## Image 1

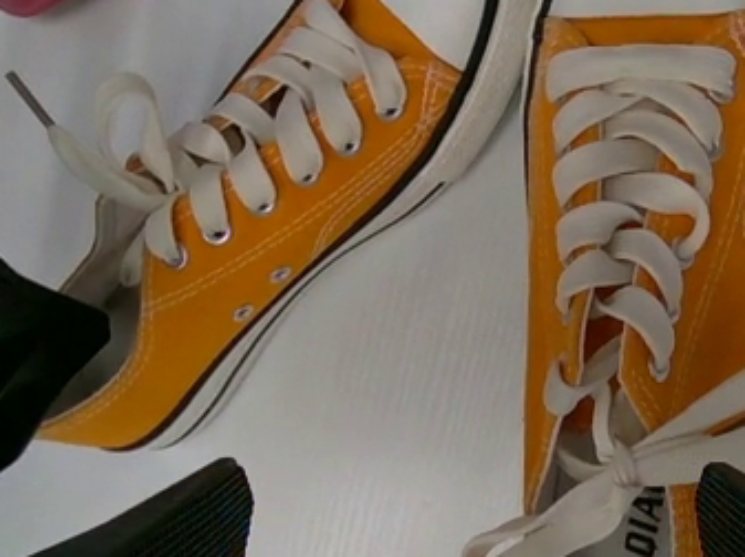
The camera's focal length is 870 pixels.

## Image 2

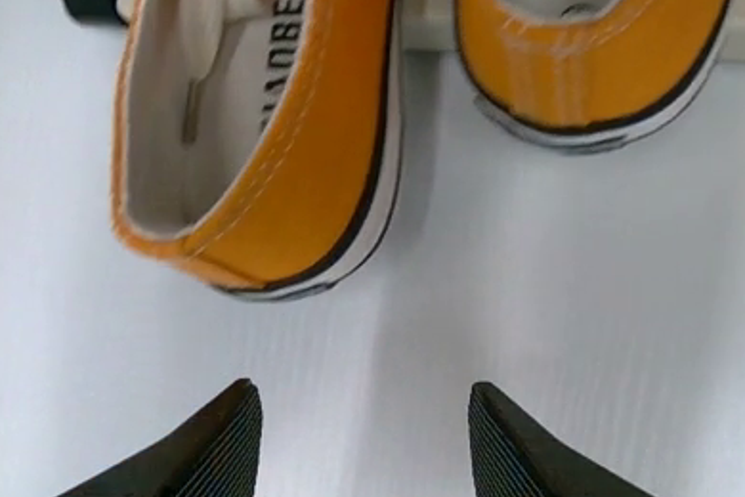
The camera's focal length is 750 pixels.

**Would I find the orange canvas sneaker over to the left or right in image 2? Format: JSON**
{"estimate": "left"}

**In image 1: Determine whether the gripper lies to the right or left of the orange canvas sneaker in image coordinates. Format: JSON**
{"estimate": "left"}

